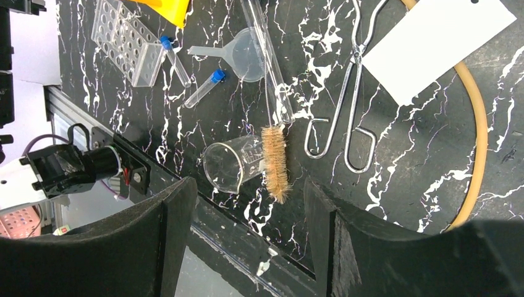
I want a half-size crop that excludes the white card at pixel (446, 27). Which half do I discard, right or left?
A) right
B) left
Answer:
A)
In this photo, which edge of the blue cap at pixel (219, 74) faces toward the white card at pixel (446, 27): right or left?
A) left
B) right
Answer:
B)
